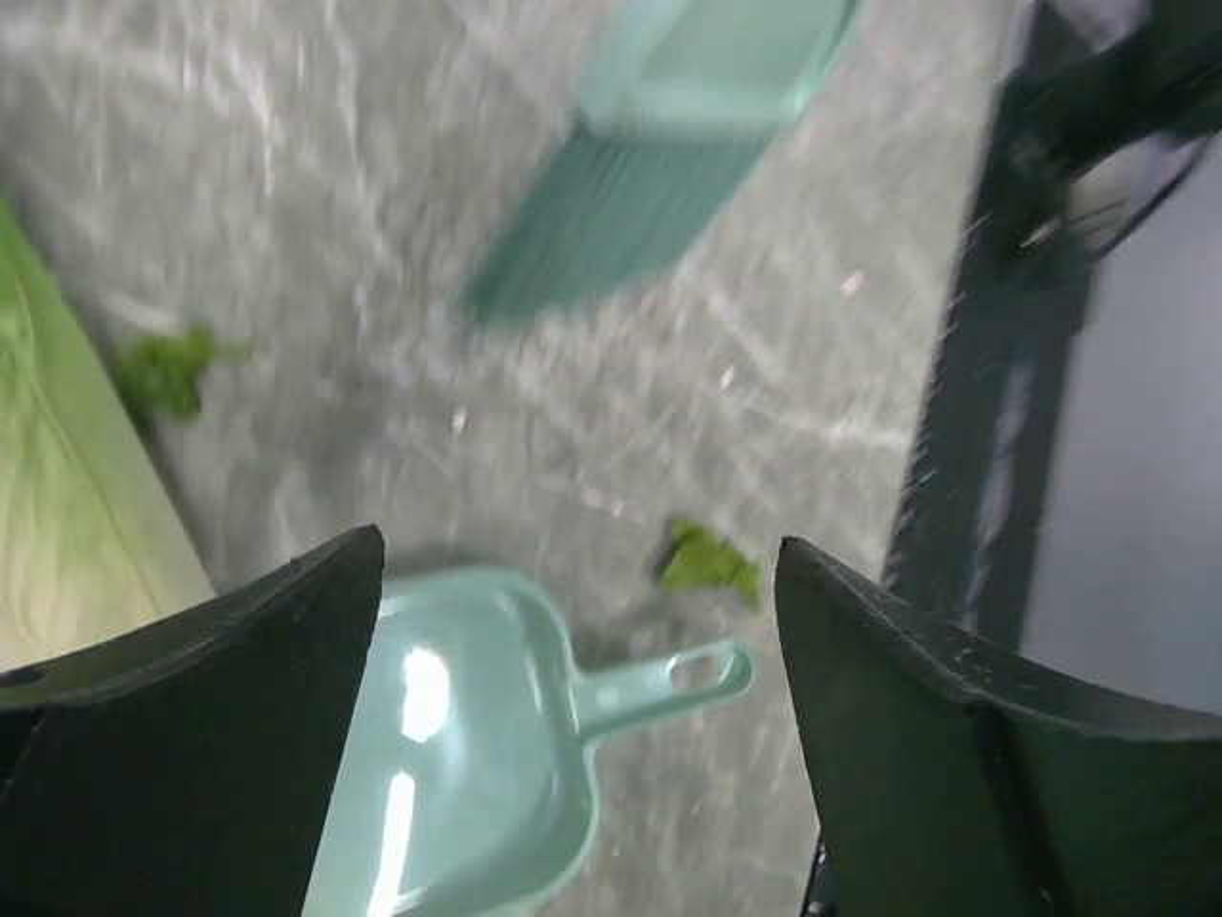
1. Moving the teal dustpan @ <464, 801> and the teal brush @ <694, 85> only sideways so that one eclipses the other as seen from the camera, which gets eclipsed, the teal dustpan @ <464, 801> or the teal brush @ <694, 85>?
the teal dustpan
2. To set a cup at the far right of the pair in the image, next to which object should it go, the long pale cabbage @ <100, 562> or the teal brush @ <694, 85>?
the teal brush
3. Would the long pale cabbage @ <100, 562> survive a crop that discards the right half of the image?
yes
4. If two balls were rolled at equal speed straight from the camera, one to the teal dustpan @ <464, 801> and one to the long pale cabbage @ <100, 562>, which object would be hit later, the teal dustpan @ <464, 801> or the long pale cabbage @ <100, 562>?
the teal dustpan
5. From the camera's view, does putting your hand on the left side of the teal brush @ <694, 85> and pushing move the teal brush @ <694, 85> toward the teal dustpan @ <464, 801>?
no
